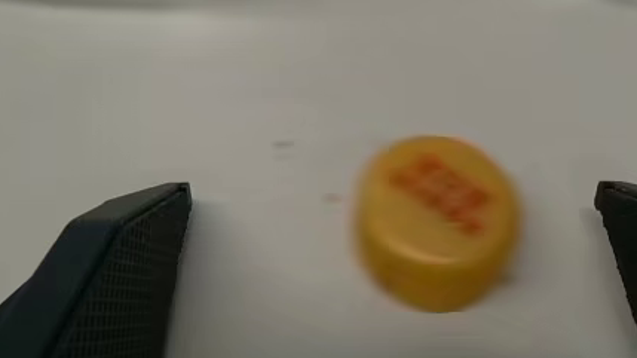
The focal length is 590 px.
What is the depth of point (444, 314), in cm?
9.6
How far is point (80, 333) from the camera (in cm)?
6.2
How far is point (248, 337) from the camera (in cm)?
9.2
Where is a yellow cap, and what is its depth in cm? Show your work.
Pixel: (438, 219)
Edges: (437, 137), (437, 311)
Size in pixels = 311 − 137 = 174 px
True size ≈ 2.8 cm
Distance = focal length × true size / size in pixels = 590 × 2.8 / 174 = 9.5 cm
